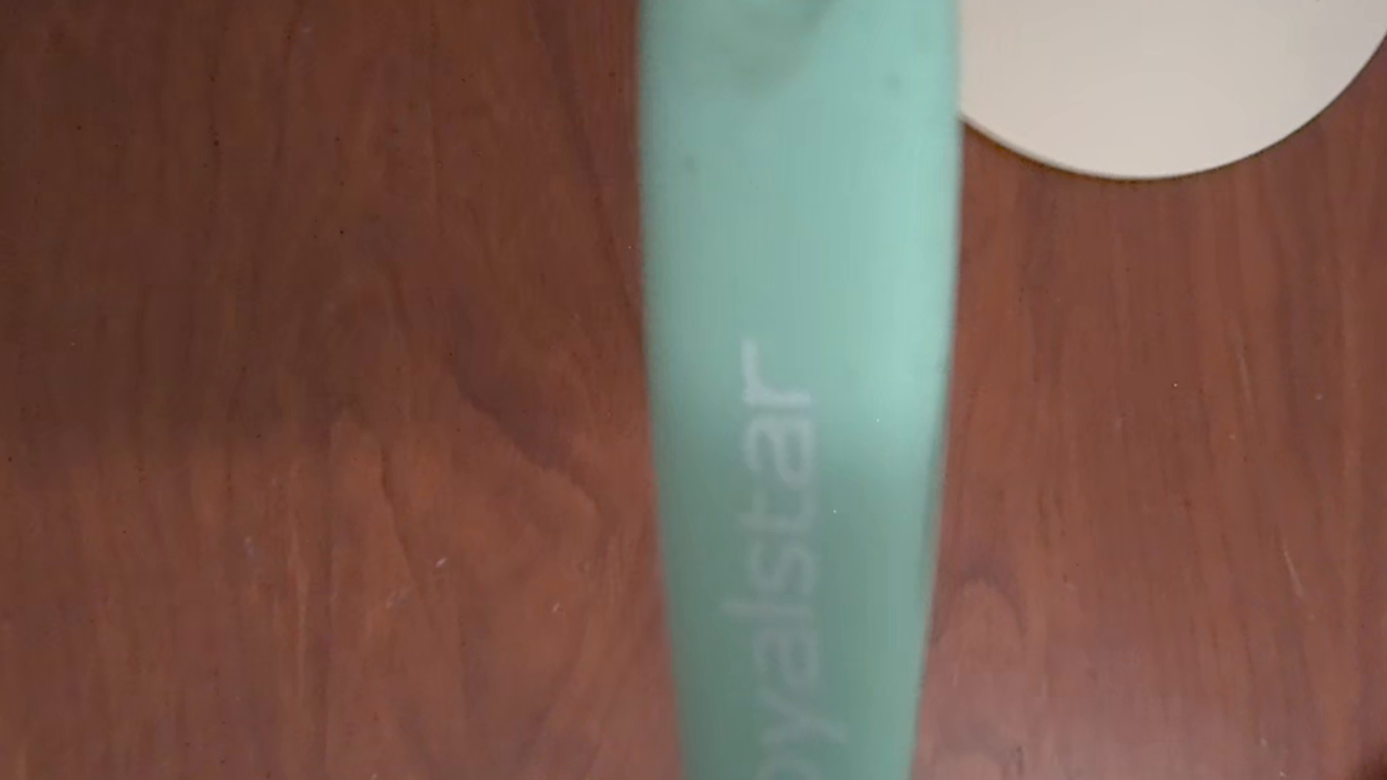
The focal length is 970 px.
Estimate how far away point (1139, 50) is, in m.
0.201
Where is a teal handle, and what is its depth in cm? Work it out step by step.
Pixel: (797, 2)
Opposite edges: (648, 364), (949, 364)
Size in the image = 949 − 648 = 301 px
Physical size ≈ 1.6 cm
Distance from the camera = focal length × physical size / size in the image = 970 × 1.6 / 301 = 5.2 cm
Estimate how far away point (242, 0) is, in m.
0.177
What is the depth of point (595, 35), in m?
0.187
